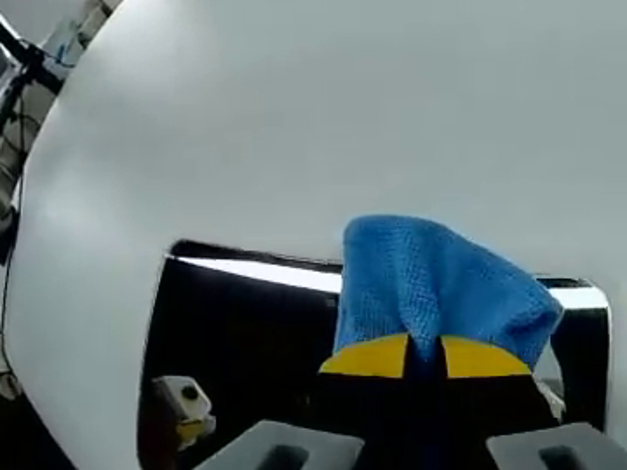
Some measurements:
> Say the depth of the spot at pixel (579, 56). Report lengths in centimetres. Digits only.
14.1
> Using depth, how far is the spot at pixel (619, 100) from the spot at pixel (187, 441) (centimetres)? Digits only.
28.8
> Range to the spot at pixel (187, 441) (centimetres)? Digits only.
17.2
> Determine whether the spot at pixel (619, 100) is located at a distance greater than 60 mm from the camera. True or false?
True
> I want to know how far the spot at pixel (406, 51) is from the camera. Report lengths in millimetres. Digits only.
195
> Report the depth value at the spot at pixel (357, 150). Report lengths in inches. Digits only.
7.3
